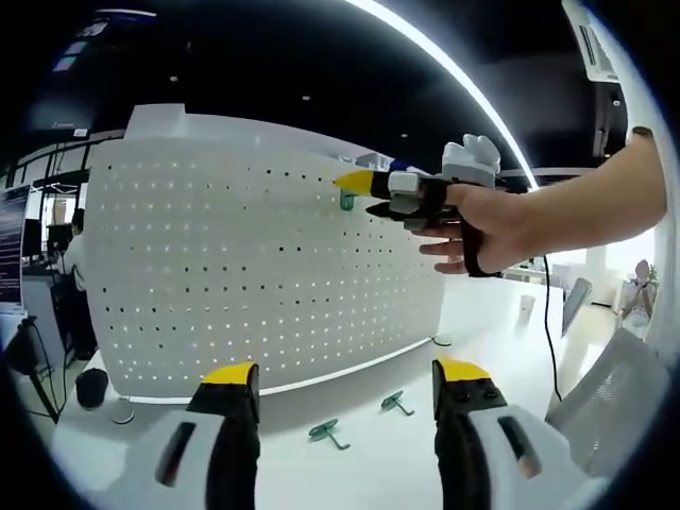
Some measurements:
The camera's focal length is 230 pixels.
### What's the z-distance of the point at column 434, row 154 from the camera? Use inches.
135.0 inches

### What's the z-distance of the point at column 302, row 162 from the camera? Use inches.
11.7 inches

### What's the z-distance of the point at column 384, row 446 from the camera? Use inches.
8.1 inches

### What's the z-distance of the point at column 496, row 234 from the camera? Use inches.
6.8 inches

### What's the z-distance of the point at column 232, row 193 from the camera? Use inches.
9.8 inches

### What's the z-distance of the point at column 492, row 371 from the camera? Use inches.
13.9 inches

### Compute the depth of the point at column 326, row 146 in camera coordinates. Use inches.
115.4 inches

### The point at column 232, row 193 from the point at column 302, row 162, distance? Use inches.
4.3 inches

